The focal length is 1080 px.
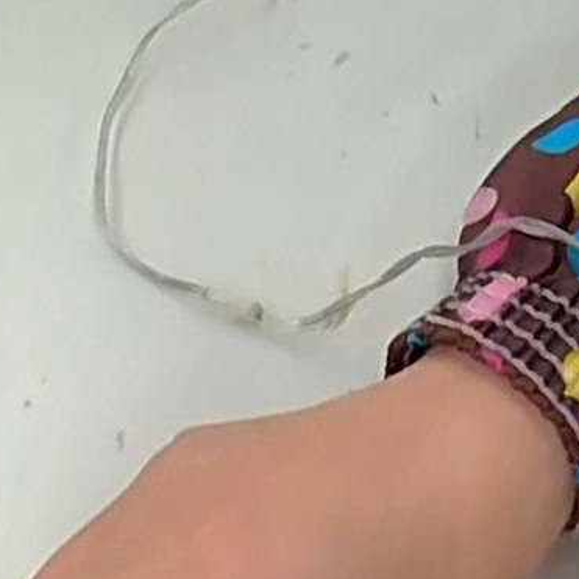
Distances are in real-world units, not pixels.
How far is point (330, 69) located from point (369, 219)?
7.0 centimetres

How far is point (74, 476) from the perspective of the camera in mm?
288

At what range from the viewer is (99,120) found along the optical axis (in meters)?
0.358

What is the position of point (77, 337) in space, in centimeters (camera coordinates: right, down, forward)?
(-6.1, 1.4, 31.2)

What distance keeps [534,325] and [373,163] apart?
12.4cm

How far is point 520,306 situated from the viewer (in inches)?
9.31

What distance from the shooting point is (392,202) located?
33.3cm

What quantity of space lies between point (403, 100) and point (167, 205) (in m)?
0.087

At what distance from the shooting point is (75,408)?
30.0 centimetres

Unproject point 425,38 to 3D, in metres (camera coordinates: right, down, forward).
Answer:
(0.048, -0.088, 0.372)

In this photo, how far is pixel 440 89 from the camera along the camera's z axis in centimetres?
35.6

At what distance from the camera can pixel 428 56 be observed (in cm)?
36.6

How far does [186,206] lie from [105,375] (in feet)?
0.201

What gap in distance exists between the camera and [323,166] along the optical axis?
1.127 feet

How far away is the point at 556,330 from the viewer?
23.0 cm

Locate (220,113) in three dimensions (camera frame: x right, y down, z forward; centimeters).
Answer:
(-2.3, -6.0, 36.0)

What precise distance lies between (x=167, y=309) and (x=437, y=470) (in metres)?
0.126
